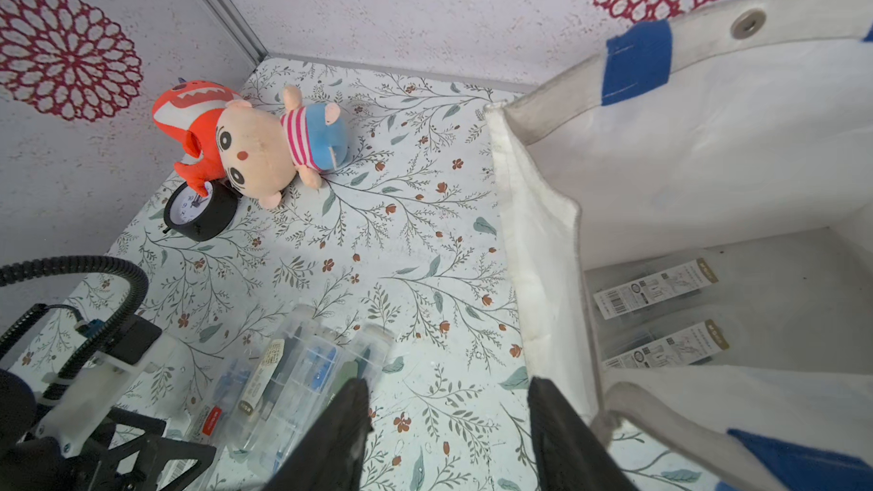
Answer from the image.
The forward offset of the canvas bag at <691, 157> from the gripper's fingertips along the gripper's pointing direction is 18 cm.
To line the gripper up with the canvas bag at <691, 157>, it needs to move 19 cm to the right.
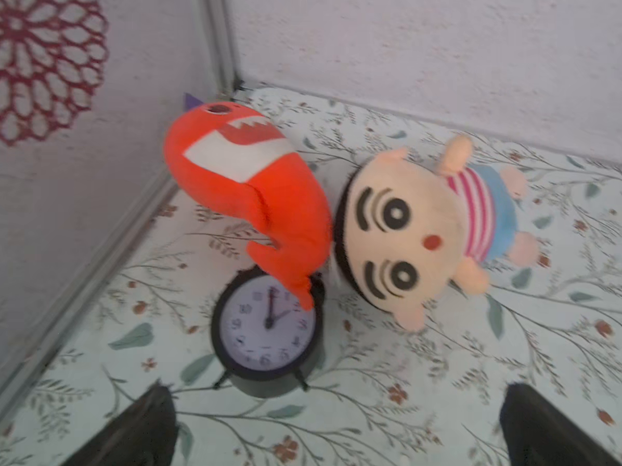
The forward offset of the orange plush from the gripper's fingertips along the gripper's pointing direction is 19 cm.
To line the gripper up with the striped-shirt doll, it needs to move 4 cm to the right.
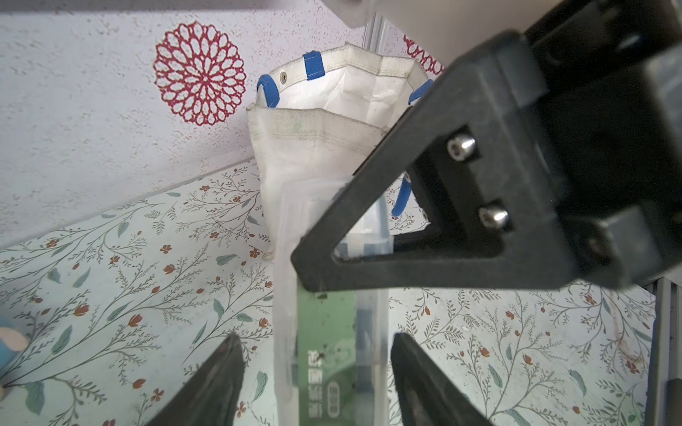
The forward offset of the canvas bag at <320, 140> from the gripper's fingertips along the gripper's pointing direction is 17 cm.
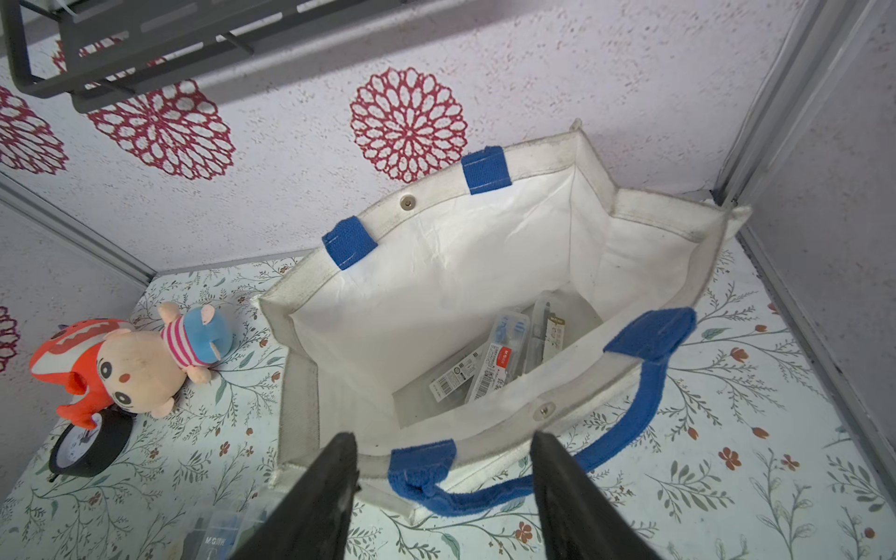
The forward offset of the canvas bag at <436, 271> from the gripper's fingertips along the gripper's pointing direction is 26 cm.
